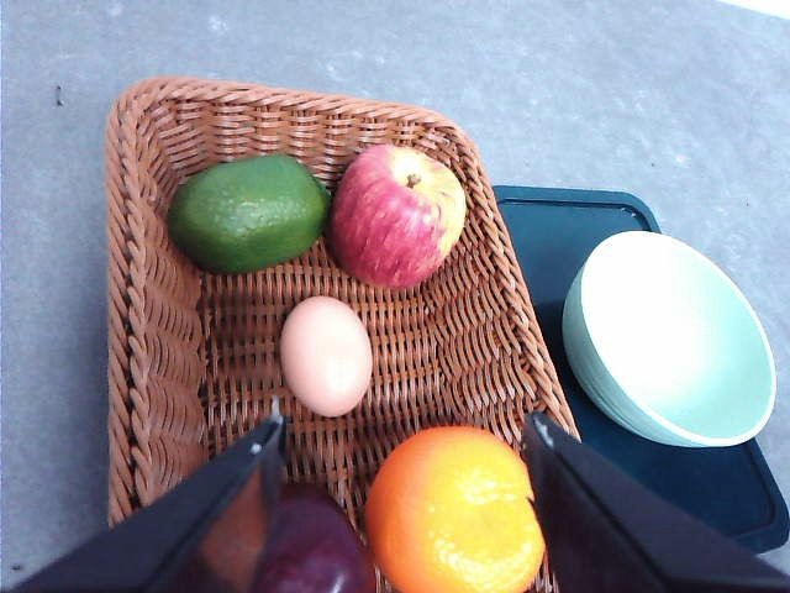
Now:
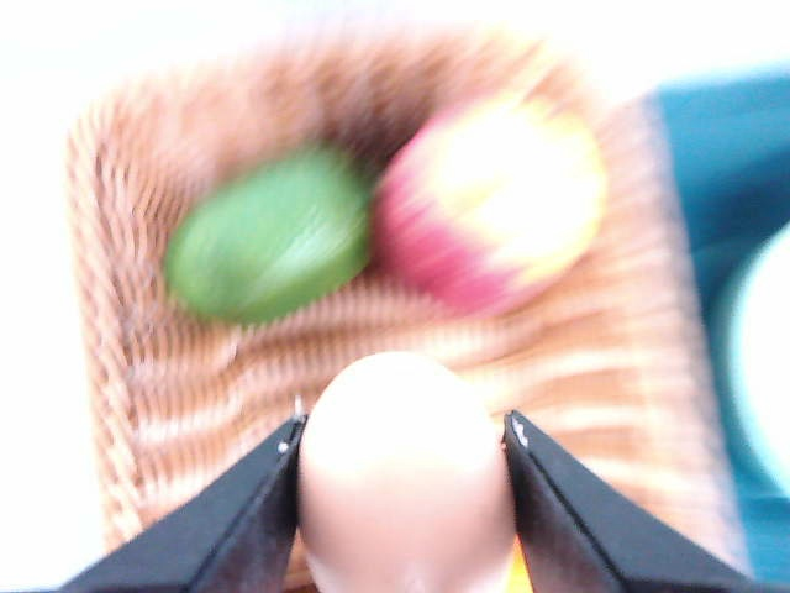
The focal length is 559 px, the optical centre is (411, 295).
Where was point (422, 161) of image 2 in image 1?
[376, 158]
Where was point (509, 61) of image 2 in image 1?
[423, 125]
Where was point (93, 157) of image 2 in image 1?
[135, 115]
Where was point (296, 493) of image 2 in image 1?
on the gripper
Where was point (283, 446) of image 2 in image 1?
on the gripper
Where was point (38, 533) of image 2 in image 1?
out of view
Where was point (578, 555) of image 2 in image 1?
on the gripper
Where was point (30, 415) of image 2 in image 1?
out of view
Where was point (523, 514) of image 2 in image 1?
on the gripper
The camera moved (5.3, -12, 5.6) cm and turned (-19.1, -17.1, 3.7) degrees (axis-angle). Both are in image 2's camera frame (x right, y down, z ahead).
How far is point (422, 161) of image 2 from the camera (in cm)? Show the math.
Same point in image 1: (376, 158)
Lens distortion: small
Corrected for the turn = (376, 158) rotated by (19.1, 17.1, -3.7) degrees = (537, -77)
Disparity in y = -77 - 161 = -238 px
Pixels from centre = -77 - 295 = -372 px
Depth = (focal length * move down - pixels from centre * move ahead) / disparity = (559 * (-12) - (-372) * 5.6) / (-238) = (-6708 - (-2083.2)) / (-238) = -4624.8 / (-238) = 19.4 cm
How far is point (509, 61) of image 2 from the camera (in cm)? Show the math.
Same point in image 1: (423, 125)
Lens distortion: small
Corrected for the turn = (423, 125) rotated by (19.1, 17.1, -3.7) degrees = (596, -137)
Disparity in y = -137 - 61 = -198 px
Pixels from centre = -137 - 295 = -432 px
Depth = (focal length * move down - pixels from centre * move ahead) / disparity = (559 * (-12) - (-432) * 5.6) / (-198) = (-6708 - (-2419.2)) / (-198) = -4288.8 / (-198) = 21.7 cm
